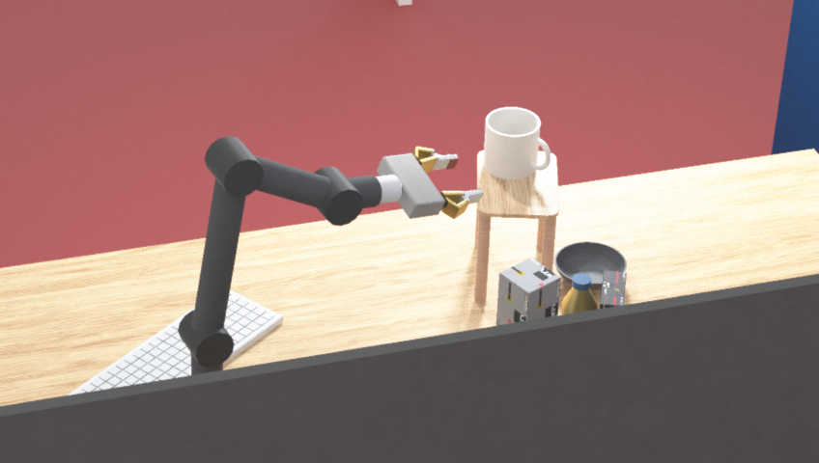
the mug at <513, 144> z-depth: 11.7 feet.
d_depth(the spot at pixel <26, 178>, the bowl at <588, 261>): 6.1 feet.
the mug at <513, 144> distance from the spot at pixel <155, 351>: 2.2 feet.
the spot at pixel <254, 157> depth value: 10.2 feet.
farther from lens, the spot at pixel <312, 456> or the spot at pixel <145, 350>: The spot at pixel <145, 350>.
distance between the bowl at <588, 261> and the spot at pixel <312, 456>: 3.4 feet.
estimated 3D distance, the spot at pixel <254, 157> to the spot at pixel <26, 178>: 8.6 feet.
